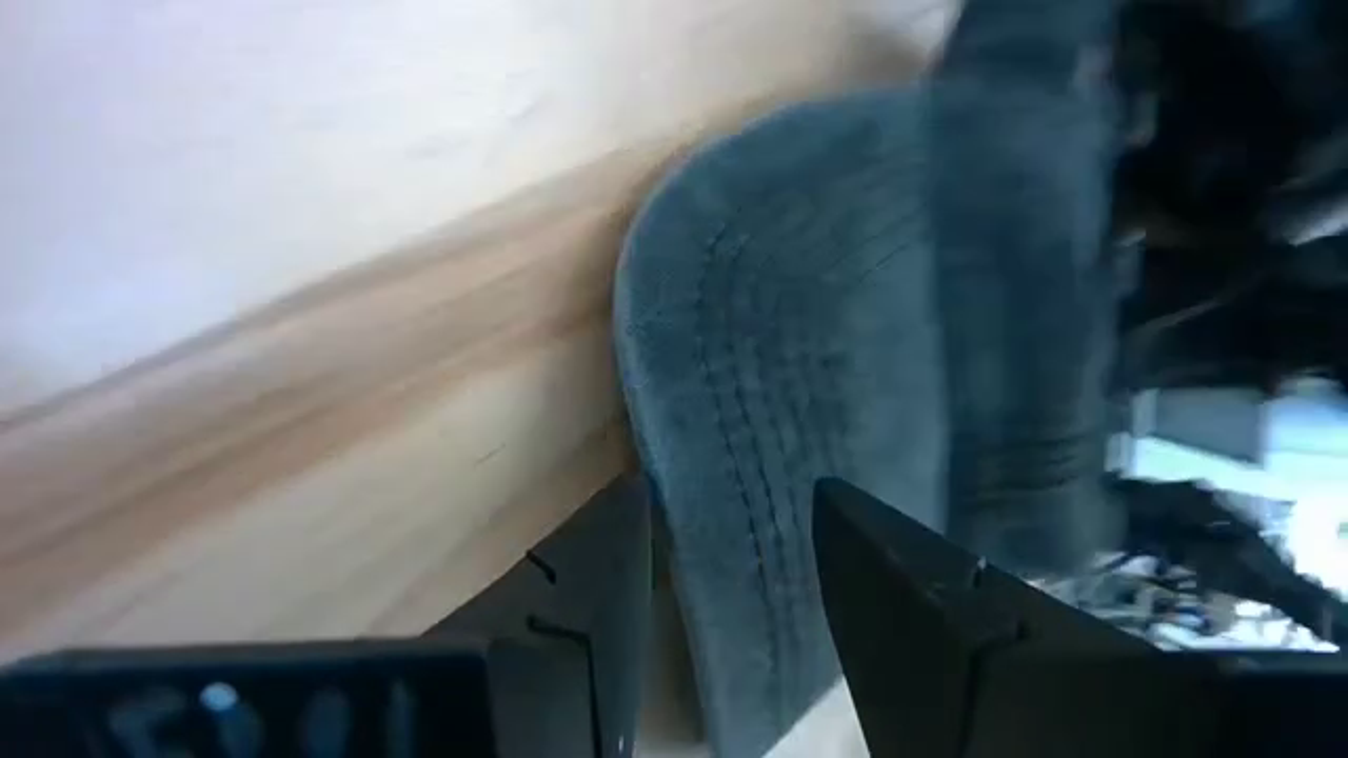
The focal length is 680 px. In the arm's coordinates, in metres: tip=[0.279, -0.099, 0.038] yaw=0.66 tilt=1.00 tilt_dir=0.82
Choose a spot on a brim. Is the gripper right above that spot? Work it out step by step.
Brim: at (725, 455)
Going straight down, the gripper lands at: (529, 453)
Gap right in the picture ≈ 0.025 m
Gap up in the picture ≈ -0.003 m
Picture right, in the arm's axes = (cos(yaw), sin(yaw)) = (cos(0.66), sin(0.66)) = (0.790, 0.613)
Picture up, in the arm's axes = (-sin(yaw), cos(yaw)) = (-0.613, 0.790)
Move = gap right × picture right + gap up × picture up = 0.025 × (0.790, 0.613) + (-0.003) × (-0.613, 0.790) = (0.022, 0.013) m
Goal = tip + move = (0.279, -0.099) + (0.022, 0.013) = (0.301, -0.086) m
Length of the move = √(0.022² + 0.013²) = 0.026 m
Lined up (within 0.02 m)? 0.026 ≥ 0.02, so no
